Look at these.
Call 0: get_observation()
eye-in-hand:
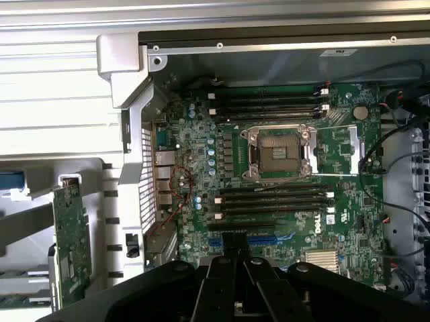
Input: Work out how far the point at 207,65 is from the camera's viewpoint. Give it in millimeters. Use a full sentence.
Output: Along the camera's viewing axis, the point at 207,65 is 253 mm out.
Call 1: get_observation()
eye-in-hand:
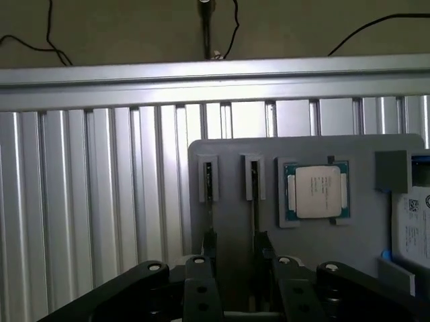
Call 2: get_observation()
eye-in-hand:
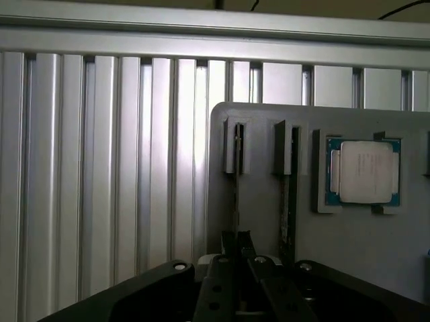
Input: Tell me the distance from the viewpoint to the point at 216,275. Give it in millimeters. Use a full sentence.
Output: The camera is separated from the point at 216,275 by 96 mm.
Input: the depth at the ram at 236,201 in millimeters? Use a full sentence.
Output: The ram at 236,201 is at a depth of 172 mm.
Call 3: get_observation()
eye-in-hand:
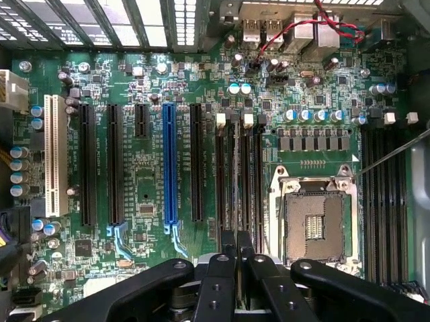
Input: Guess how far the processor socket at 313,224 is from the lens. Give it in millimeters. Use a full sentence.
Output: From the lens, the processor socket at 313,224 is about 217 mm away.
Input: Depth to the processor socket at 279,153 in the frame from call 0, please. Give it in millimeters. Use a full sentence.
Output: The processor socket at 279,153 in the frame from call 0 appears at a camera distance of 358 mm.
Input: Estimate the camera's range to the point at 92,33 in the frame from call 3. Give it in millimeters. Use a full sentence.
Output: The camera depth at the point at 92,33 in the frame from call 3 is 179 mm.
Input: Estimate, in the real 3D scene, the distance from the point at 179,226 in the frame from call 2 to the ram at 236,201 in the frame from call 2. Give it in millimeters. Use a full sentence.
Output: The actual distance between the point at 179,226 in the frame from call 2 and the ram at 236,201 in the frame from call 2 is close to 49 mm.
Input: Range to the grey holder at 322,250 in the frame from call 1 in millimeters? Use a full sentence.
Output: The photo places the grey holder at 322,250 in the frame from call 1 at a depth of 228 mm.
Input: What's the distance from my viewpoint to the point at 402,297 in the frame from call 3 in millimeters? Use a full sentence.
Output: Looking through the camera, the point at 402,297 in the frame from call 3 is about 81 mm away.
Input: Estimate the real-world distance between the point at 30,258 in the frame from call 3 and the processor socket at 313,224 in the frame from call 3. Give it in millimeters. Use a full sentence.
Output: The straight-line distance between the point at 30,258 in the frame from call 3 and the processor socket at 313,224 in the frame from call 3 is 219 mm.
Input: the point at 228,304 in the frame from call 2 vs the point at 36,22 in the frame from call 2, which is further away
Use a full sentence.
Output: Comparing the point at 228,304 in the frame from call 2 with the point at 36,22 in the frame from call 2, the object at greater depth is the point at 36,22 in the frame from call 2.
